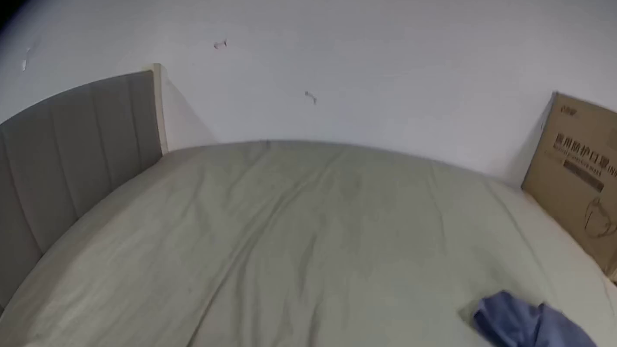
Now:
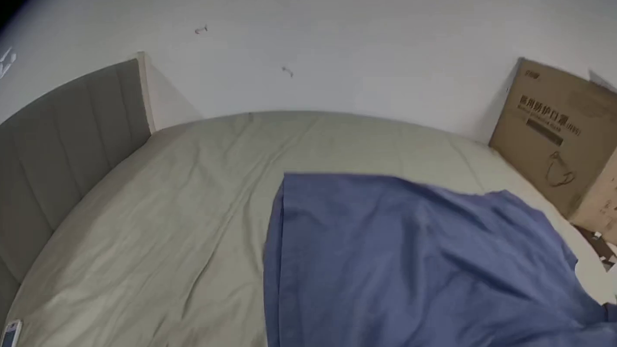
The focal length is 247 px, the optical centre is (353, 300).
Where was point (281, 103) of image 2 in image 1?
[302, 132]
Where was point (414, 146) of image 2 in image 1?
[449, 191]
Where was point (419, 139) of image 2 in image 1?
[453, 181]
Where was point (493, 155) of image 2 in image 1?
[527, 200]
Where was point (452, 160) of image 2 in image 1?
[491, 209]
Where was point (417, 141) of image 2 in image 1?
[451, 185]
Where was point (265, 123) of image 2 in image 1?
[282, 154]
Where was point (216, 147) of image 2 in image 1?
[223, 178]
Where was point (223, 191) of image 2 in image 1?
[217, 241]
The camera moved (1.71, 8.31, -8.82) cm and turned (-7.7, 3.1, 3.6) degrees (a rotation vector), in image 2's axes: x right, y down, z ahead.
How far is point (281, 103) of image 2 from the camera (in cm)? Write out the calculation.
Match in image 1: (302, 132)
Lens distortion: too large to triangulate
Estimated depth ~ 72.4 cm
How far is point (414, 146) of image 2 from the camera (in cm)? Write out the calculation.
Match in image 1: (449, 191)
Lens distortion: too large to triangulate
Estimated depth ~ 62.4 cm
